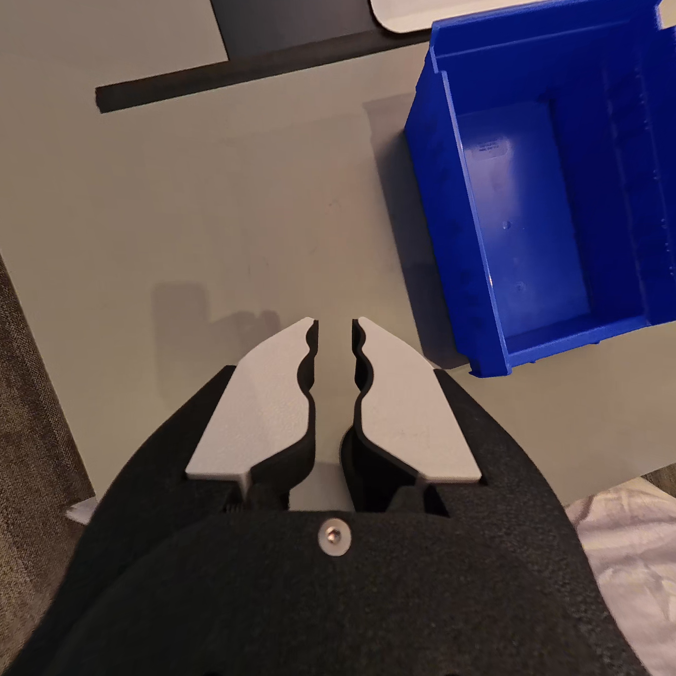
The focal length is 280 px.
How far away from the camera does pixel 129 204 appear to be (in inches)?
11.37

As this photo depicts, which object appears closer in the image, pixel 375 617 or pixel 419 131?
pixel 375 617

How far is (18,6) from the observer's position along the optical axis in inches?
10.64

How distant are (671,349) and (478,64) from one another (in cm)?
41.9

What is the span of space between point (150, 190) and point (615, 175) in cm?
48.6

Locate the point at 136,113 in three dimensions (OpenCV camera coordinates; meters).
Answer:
(-0.203, -0.227, 0.286)

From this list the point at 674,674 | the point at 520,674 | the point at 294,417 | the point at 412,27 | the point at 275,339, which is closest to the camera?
the point at 520,674

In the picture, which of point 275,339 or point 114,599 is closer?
point 114,599

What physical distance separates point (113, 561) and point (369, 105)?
0.402 metres

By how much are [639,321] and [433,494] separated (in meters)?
0.391

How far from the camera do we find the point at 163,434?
0.071 metres

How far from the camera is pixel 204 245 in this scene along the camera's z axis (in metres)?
0.299

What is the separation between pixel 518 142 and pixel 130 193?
1.421ft

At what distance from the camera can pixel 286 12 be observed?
298 mm

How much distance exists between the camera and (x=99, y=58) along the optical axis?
280mm

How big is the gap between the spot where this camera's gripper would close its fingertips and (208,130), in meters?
0.289

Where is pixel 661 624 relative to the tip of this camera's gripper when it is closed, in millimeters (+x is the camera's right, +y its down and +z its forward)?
(291, 264, 110)

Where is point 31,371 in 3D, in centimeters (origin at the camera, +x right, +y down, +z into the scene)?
(-100.8, 11.2, 93.2)

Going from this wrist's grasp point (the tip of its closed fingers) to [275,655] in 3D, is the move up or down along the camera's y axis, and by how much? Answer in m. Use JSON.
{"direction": "down", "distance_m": 0.050}

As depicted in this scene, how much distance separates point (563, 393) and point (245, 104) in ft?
1.630

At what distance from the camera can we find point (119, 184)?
11.30 inches

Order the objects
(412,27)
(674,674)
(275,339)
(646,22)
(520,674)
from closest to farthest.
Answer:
(520,674), (275,339), (674,674), (646,22), (412,27)

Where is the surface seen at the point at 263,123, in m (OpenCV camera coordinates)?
(-0.079, -0.227, 0.301)

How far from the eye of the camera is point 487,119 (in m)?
0.327

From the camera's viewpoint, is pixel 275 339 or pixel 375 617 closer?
pixel 375 617

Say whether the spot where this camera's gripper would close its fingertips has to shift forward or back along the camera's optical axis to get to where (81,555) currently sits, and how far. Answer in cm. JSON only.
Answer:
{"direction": "back", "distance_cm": 9.5}

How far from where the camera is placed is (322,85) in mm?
306
